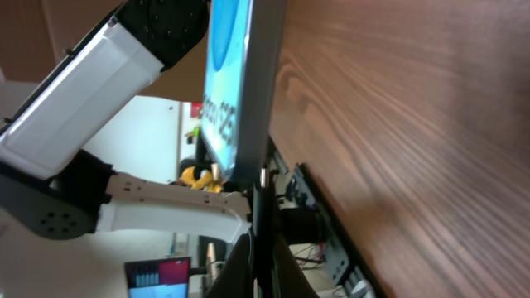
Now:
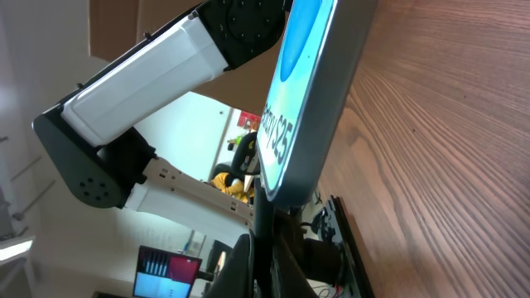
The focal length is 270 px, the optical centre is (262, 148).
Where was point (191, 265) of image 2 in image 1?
[182, 265]
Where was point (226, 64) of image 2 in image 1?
[161, 65]
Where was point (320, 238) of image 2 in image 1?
[295, 205]
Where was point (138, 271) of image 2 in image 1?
[129, 287]
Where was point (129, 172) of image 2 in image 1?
[91, 195]
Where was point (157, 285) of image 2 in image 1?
[153, 294]
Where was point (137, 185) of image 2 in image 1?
[103, 205]
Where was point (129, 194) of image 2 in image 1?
[98, 216]
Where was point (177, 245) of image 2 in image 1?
[162, 250]
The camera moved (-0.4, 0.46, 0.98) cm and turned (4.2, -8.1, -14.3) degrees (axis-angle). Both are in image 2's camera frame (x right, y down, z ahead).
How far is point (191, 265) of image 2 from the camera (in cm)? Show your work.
In image 1: (182, 265)
Lens distortion: small
Corrected for the turn = (182, 265) rotated by (-4.2, 8.1, 14.3) degrees = (192, 265)
Shift in x = 192 - 191 = 1 px, too small to triangulate
Depth by eye ~ 151.2 cm
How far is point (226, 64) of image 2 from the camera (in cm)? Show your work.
In image 1: (161, 65)
Lens distortion: small
Corrected for the turn = (161, 65) rotated by (-4.2, 8.1, 14.3) degrees = (223, 72)
Shift in y = 72 - 64 = 8 px, too small to triangulate
Depth by eye ~ 24.2 cm
